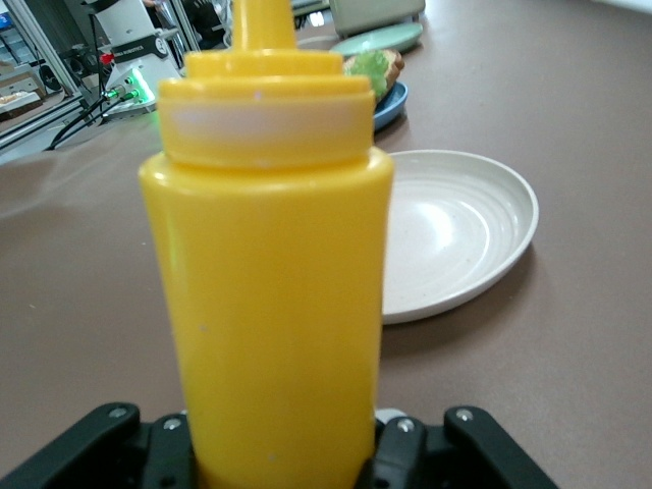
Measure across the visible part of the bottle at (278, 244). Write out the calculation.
Actual span ≈ 4.2 cm
Opposite edges: (156, 244), (384, 244)
Apparent span = 384 - 156 = 228 px
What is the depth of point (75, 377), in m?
0.27
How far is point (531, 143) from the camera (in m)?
0.37
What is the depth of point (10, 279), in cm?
41.8
